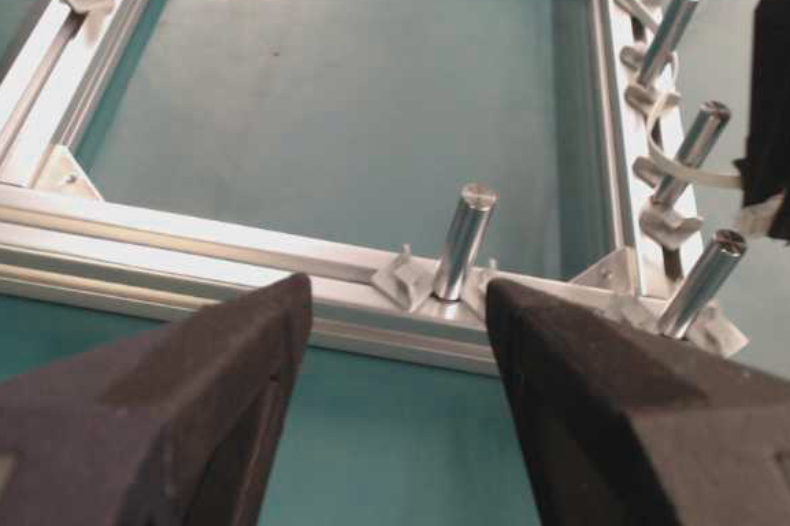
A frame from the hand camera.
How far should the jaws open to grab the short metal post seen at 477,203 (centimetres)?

1.3 cm

